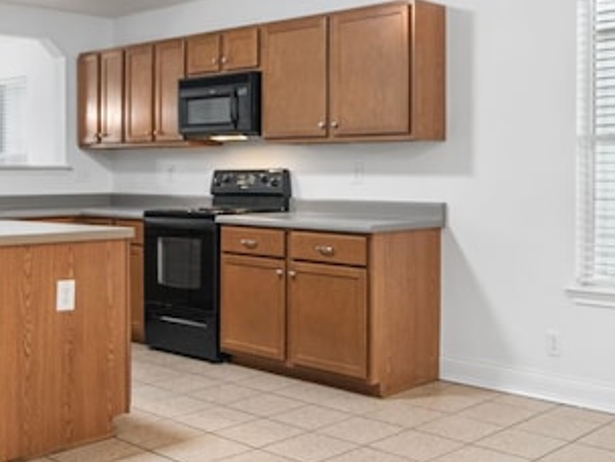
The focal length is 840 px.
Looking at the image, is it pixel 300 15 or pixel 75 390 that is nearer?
pixel 75 390

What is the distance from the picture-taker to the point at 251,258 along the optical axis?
491 centimetres

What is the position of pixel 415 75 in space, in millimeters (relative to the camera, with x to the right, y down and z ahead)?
(582, -832, 4435)

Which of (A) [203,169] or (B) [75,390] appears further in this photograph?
(A) [203,169]

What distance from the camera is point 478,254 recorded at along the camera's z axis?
178 inches

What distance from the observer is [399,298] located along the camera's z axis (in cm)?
444

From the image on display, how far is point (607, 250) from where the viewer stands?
4.08m

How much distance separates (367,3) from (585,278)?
2103 millimetres

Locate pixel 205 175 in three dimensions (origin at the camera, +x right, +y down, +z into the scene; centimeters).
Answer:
(-75, -42, 625)

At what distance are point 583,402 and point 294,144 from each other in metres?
2.44

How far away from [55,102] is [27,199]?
0.87 metres

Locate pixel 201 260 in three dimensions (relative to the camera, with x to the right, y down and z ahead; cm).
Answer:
(-64, 17, 520)

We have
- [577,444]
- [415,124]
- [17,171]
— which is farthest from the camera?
[17,171]

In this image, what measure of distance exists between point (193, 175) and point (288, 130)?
146 centimetres

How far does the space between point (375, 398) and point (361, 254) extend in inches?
29.2

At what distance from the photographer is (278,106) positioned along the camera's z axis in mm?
5168

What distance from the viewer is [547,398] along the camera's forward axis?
14.0ft

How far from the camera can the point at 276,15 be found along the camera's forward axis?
559cm

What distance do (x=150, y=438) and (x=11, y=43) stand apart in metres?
6.05

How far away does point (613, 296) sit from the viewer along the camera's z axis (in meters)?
3.98

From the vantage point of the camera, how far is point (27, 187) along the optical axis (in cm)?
672

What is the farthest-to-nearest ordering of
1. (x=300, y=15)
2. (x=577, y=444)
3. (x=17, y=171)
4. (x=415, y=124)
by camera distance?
(x=17, y=171)
(x=300, y=15)
(x=415, y=124)
(x=577, y=444)

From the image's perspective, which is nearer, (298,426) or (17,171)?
(298,426)
